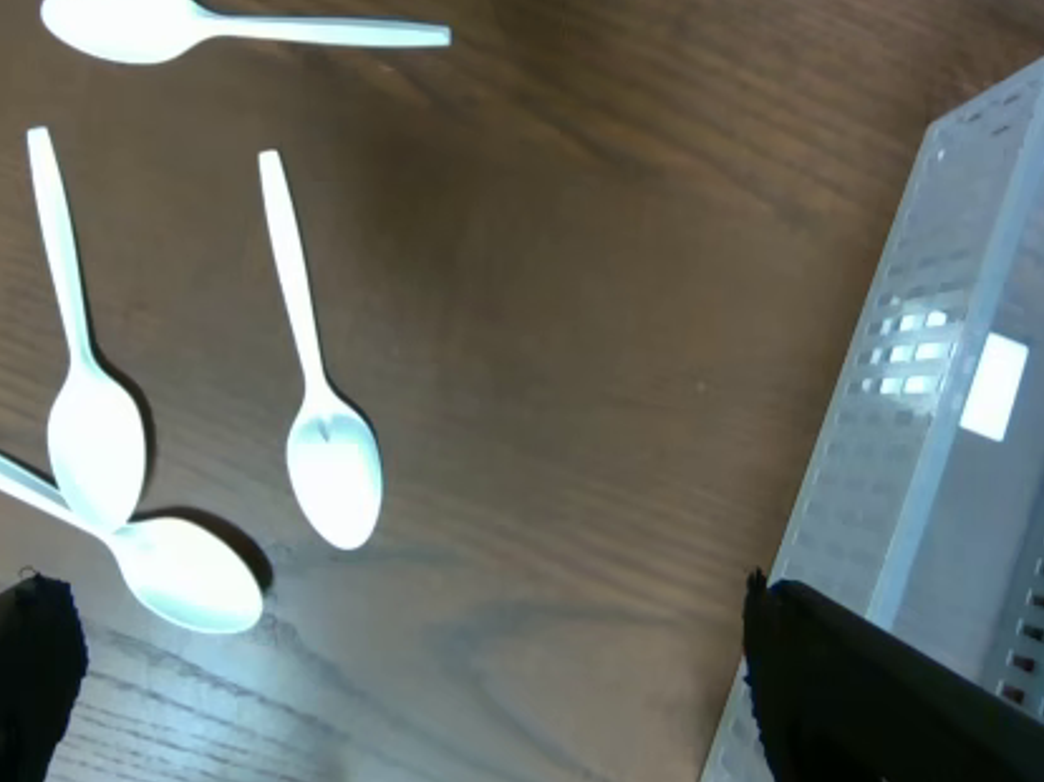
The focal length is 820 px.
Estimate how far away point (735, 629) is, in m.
0.350
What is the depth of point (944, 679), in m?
0.068
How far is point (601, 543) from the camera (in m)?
0.348
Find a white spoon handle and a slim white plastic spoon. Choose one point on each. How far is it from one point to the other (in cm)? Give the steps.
White spoon handle: at (41, 157), depth ≈ 34.2 cm
Slim white plastic spoon: at (187, 576), depth ≈ 32.8 cm
Offset across the image ≈ 18.3 cm
Depth offset = 34.2 - 32.8 = 1.4 cm
Distance = √(offset across the image² + depth offset²) = √(18.3² + 1.4²) = 18.4 cm
